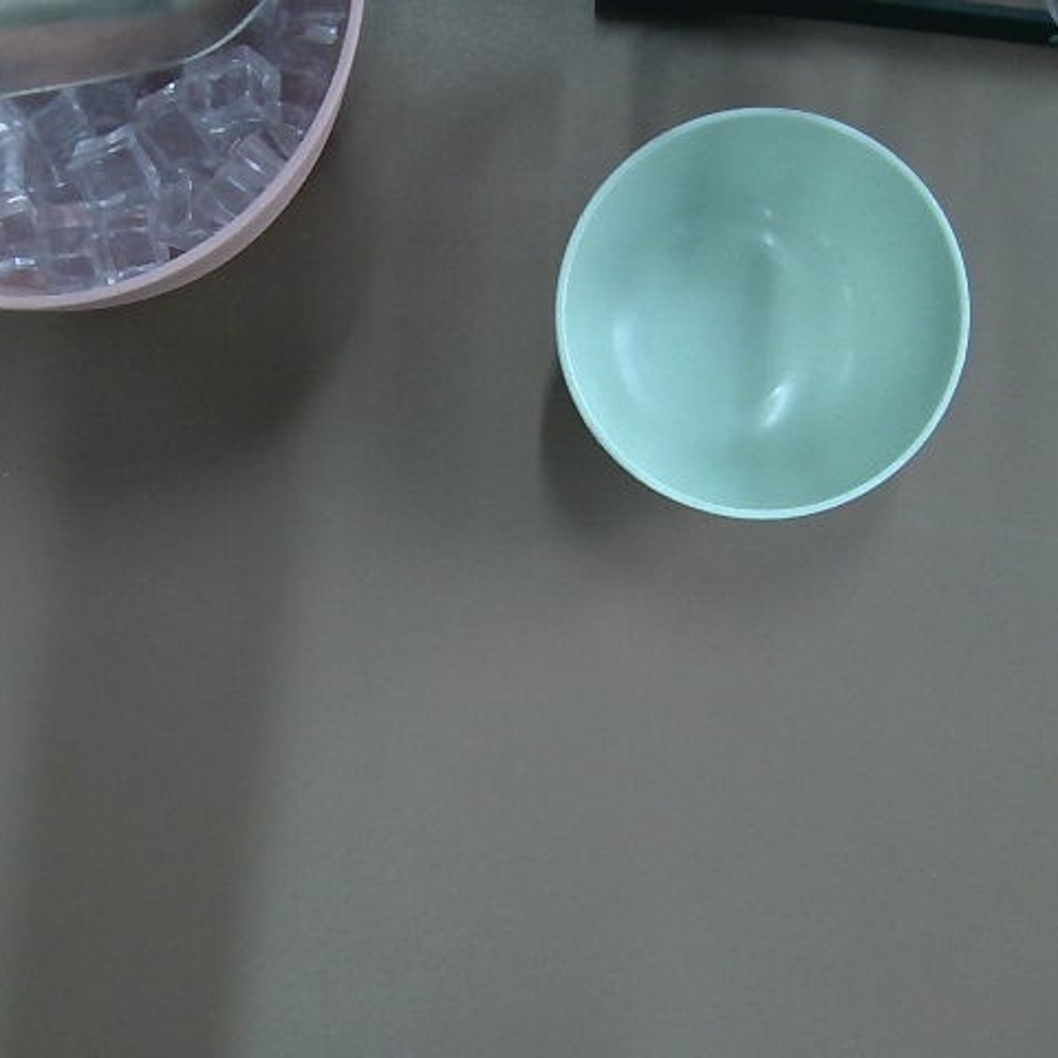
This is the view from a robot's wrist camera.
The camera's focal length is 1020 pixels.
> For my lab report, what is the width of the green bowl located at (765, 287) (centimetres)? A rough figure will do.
Close to 14 centimetres.
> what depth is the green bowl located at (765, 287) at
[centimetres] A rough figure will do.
39 centimetres from the camera.
